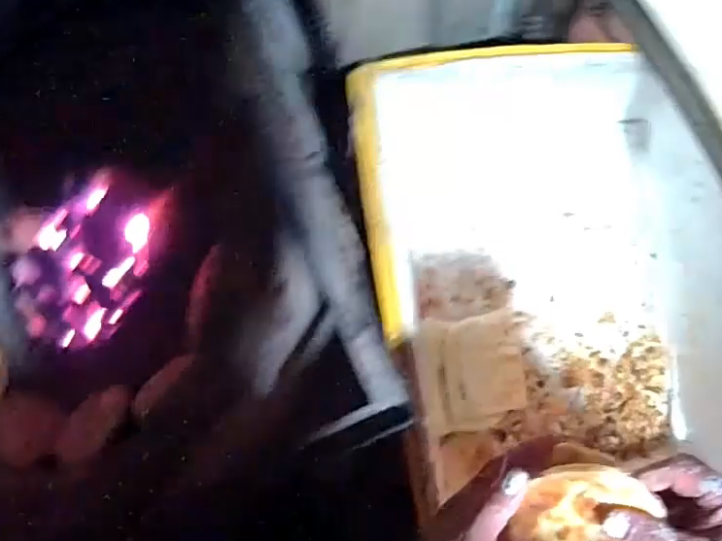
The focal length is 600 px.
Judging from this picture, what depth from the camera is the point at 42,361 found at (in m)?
0.619

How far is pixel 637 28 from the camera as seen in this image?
55.4cm

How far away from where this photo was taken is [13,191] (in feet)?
2.145

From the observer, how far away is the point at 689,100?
1.765ft

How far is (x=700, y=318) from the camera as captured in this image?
71.9 cm
